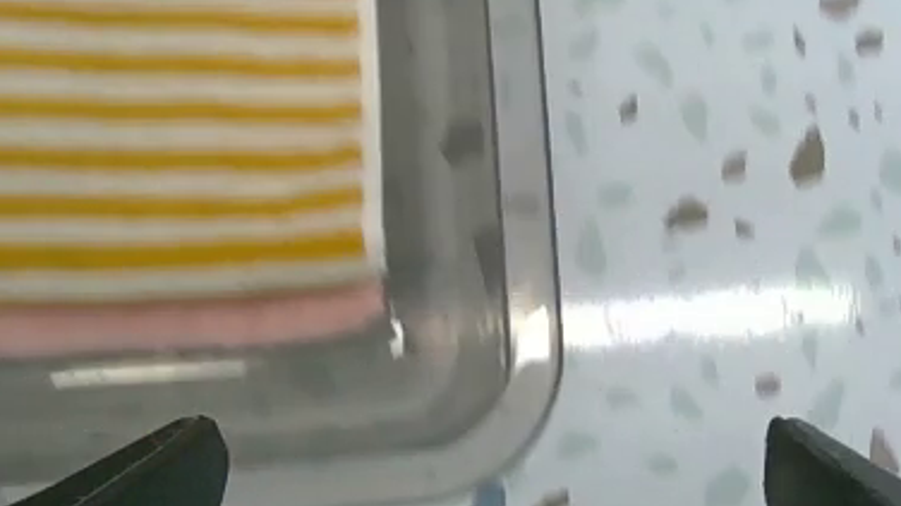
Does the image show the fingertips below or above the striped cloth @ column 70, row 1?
below
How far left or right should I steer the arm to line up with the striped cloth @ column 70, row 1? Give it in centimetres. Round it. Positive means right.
-14
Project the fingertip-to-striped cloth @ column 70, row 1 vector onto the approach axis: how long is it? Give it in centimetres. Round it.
18
